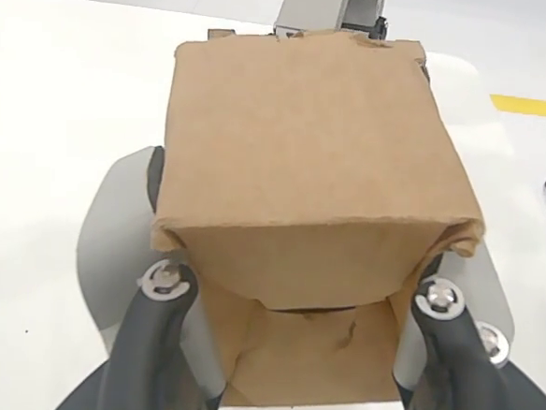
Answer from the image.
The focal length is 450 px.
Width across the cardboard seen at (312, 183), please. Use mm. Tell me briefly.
The cardboard seen at (312, 183) is approximately 68mm in width.
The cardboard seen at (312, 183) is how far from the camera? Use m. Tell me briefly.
The depth of the cardboard seen at (312, 183) is 0.098m.
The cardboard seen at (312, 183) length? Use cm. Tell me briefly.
In the real world, the longest dimension of the cardboard seen at (312, 183) is about 10.5cm.
